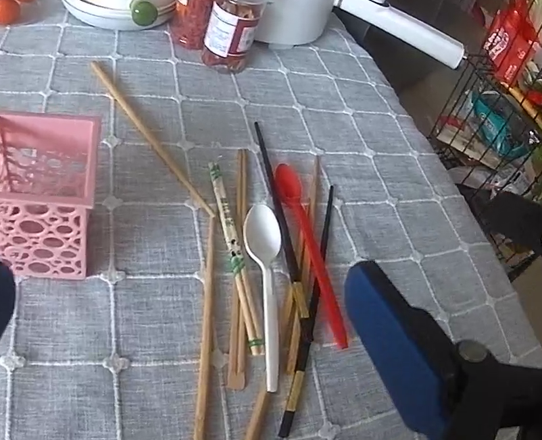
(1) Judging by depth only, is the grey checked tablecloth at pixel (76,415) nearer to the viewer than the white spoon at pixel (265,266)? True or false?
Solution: True
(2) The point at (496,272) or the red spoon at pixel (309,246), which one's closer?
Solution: The red spoon at pixel (309,246) is closer.
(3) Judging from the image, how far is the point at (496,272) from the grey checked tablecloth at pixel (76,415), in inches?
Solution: It's about 16.6 inches.
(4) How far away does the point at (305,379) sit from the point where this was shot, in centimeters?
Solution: 29.3 centimeters or so.
